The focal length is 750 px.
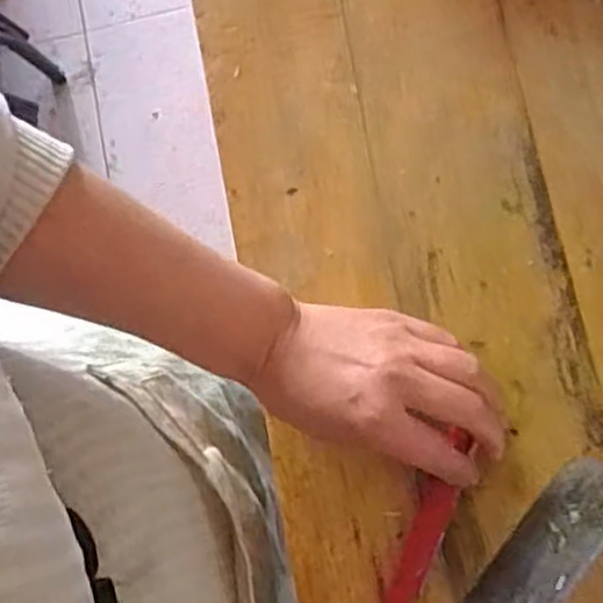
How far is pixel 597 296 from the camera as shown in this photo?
44.6 cm

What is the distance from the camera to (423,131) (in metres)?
0.47

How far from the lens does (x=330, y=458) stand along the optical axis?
17.48 inches

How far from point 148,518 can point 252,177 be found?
21.2 centimetres

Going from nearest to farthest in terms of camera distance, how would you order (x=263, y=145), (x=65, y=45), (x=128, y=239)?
(x=128, y=239) → (x=263, y=145) → (x=65, y=45)

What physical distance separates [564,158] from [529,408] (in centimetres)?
15.5

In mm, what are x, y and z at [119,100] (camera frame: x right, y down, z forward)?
(-353, -394, 1451)

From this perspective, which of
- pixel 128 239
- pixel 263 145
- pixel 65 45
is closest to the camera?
pixel 128 239

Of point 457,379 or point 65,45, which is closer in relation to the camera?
point 457,379

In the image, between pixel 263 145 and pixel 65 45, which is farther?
pixel 65 45

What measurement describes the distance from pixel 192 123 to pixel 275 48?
3.339 feet

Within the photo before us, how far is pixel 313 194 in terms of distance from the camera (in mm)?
465

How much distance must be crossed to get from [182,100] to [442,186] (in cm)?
107.8

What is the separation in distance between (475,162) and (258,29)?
0.17 m

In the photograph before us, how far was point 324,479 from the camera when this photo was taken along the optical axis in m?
0.44

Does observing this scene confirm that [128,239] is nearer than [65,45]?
Yes

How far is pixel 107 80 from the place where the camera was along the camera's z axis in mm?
1444

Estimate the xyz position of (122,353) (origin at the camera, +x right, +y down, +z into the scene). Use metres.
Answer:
(-0.105, 0.029, 0.454)

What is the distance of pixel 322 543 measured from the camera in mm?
438

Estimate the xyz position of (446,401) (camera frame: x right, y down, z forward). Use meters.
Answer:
(0.073, 0.049, 0.383)

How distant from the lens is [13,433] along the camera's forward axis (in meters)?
0.22

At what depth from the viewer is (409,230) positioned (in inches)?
18.18

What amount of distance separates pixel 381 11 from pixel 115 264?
0.821 feet
